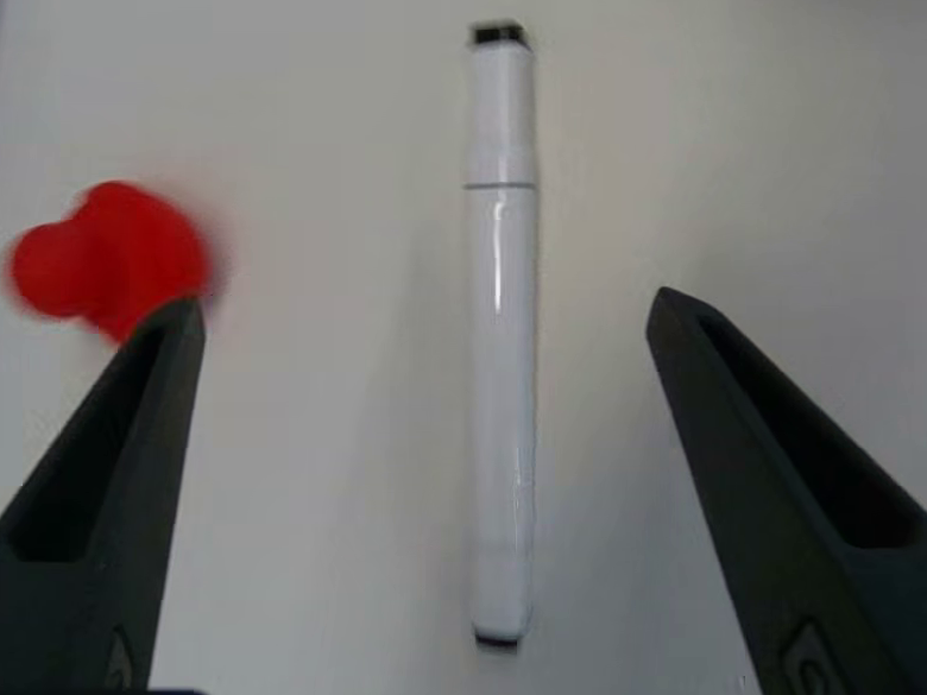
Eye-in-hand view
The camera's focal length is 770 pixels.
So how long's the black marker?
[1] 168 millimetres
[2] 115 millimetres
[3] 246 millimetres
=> [1] 168 millimetres
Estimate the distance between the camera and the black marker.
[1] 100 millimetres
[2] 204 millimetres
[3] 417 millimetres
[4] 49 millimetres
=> [2] 204 millimetres
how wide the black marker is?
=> 17 millimetres
